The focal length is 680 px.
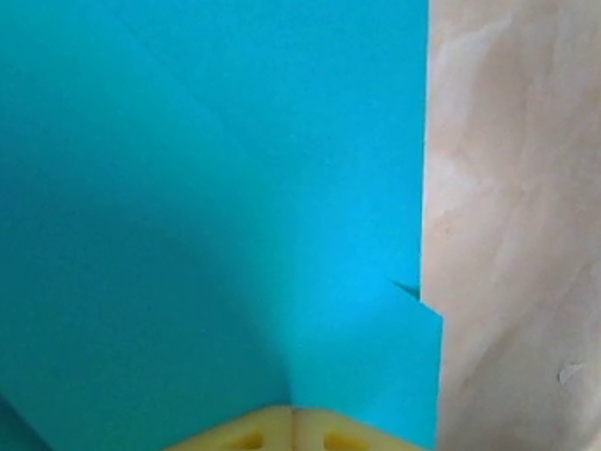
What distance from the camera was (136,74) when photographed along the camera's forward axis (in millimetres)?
62

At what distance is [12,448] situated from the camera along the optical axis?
0.064 metres

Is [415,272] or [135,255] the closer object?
[135,255]

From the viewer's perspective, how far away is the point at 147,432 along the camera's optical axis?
0.075 m

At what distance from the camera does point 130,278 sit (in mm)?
68

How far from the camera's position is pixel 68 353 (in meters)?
0.065

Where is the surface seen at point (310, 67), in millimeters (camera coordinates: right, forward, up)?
(1, 78, 18)

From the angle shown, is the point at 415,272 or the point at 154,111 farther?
the point at 415,272

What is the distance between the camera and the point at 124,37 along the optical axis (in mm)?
60

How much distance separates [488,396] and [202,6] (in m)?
0.108

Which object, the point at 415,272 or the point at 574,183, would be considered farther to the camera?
the point at 574,183

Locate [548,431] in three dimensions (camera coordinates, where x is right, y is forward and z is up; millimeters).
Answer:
(63, 176, -52)

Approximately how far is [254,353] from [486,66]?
60 millimetres

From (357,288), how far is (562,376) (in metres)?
0.101

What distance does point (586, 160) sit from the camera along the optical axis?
5.85 inches

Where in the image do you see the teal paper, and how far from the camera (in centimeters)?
[93,157], 6.1 centimeters

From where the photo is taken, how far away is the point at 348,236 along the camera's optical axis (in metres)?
0.091
